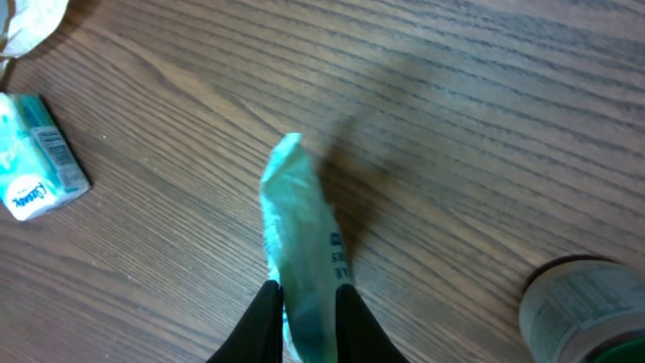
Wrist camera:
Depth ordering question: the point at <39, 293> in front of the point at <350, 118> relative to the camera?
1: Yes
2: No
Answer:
2
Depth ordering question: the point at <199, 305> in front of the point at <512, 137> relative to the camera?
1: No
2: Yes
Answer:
1
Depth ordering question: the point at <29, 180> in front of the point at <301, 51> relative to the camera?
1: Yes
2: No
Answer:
2
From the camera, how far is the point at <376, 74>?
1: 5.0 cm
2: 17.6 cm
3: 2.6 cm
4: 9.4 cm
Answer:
2
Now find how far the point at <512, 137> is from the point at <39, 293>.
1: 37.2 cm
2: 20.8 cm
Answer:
1
